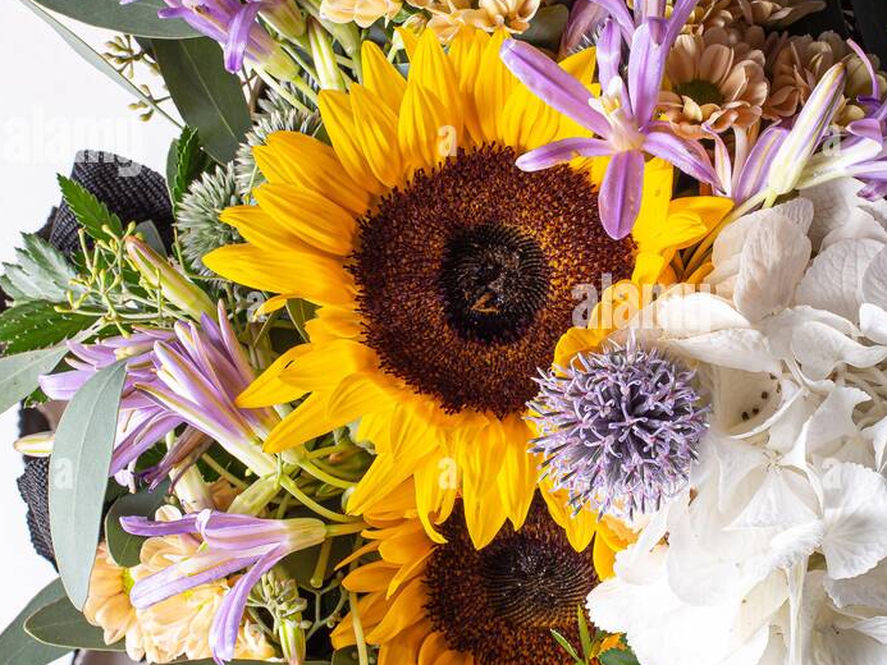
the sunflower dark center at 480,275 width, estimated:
7.8 cm
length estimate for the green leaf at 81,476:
6.7 cm
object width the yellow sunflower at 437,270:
13.8 cm
